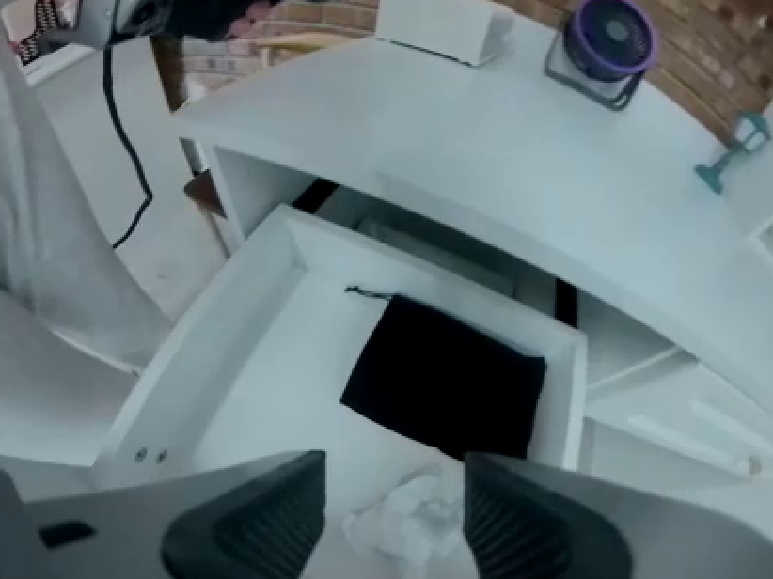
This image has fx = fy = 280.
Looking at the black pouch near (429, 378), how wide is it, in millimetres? About 120 millimetres, judging by the image.
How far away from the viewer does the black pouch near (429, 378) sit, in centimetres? That's 26.8 centimetres.
